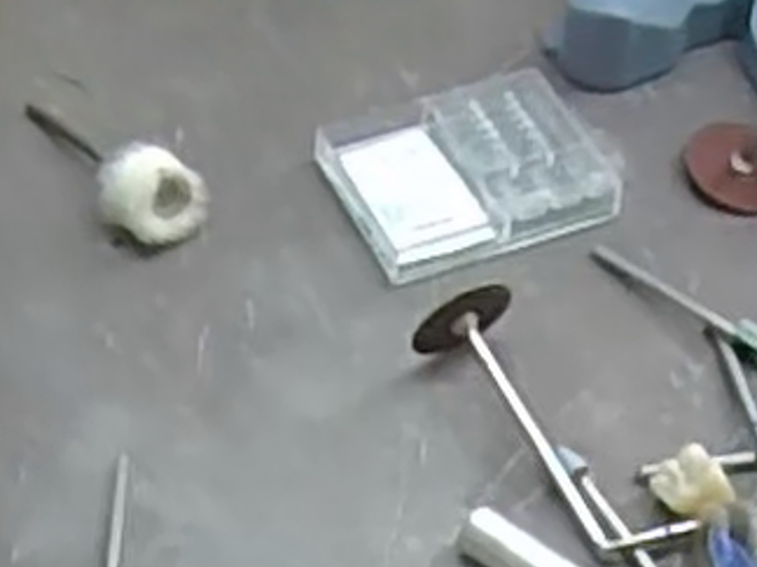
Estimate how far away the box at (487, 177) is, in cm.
27.4
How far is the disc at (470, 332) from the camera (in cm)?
23.8
